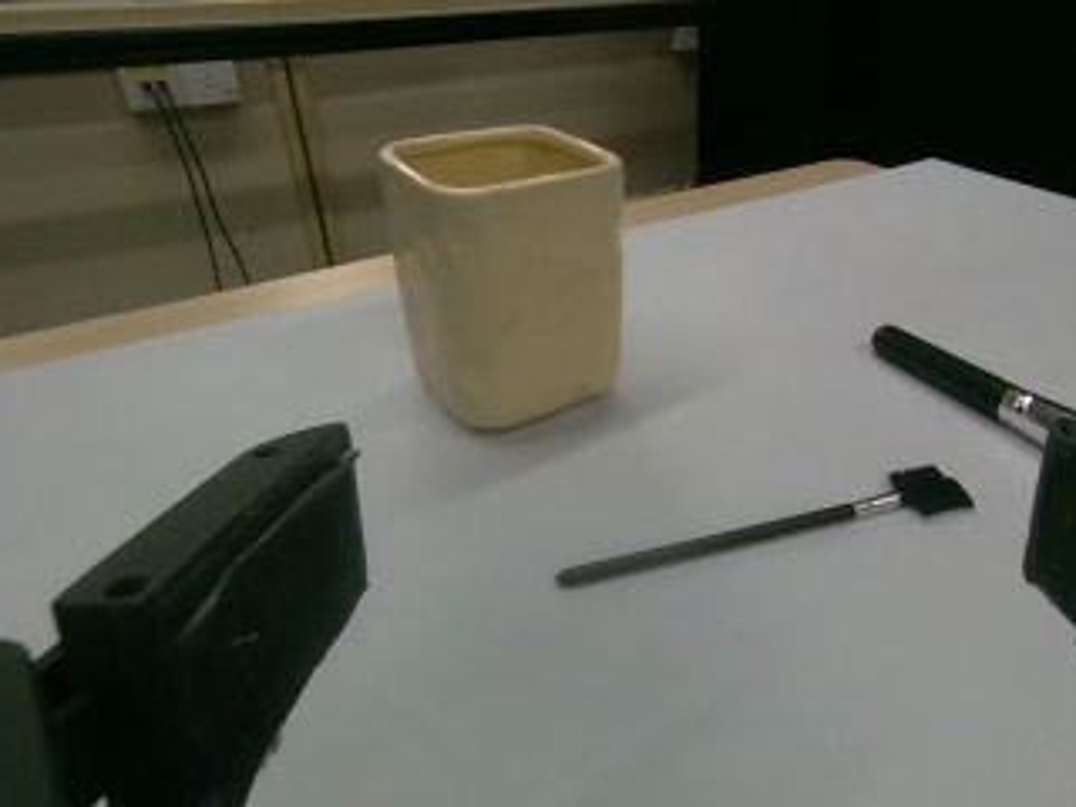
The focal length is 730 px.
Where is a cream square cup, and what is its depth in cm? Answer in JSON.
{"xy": [506, 267], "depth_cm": 27.3}
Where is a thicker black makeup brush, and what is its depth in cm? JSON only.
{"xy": [970, 381], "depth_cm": 33.5}
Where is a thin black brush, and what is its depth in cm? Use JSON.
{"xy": [768, 532], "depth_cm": 26.7}
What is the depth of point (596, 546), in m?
0.26
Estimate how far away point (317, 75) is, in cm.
133.6
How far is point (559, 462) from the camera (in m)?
0.30
